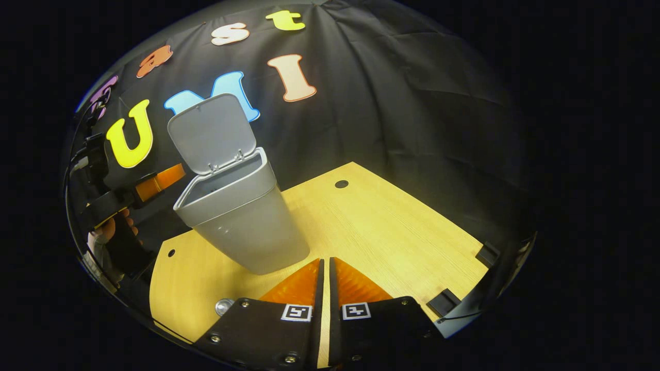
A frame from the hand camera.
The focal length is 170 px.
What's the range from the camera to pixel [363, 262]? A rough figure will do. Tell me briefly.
The z-distance from the camera to pixel [363, 262] is 14 in.
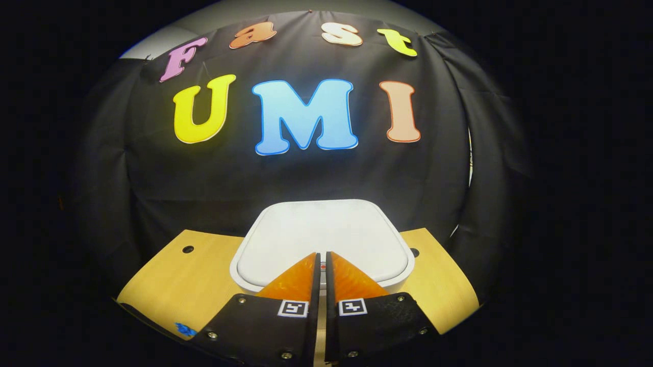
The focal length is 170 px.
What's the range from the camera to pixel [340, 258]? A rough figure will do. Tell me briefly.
The z-distance from the camera to pixel [340, 258] is 5 in.
